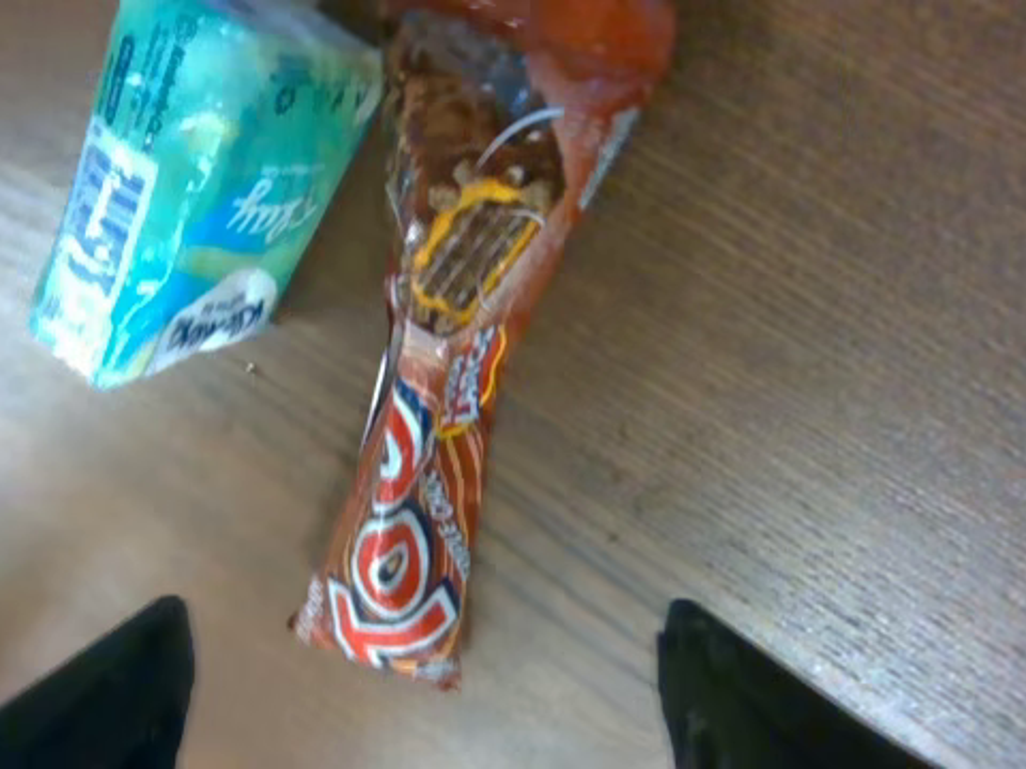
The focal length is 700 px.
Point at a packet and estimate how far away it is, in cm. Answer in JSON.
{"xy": [240, 84], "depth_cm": 10.9}
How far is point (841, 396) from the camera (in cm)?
14.0
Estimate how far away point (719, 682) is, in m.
0.07
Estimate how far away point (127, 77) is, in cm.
11.1
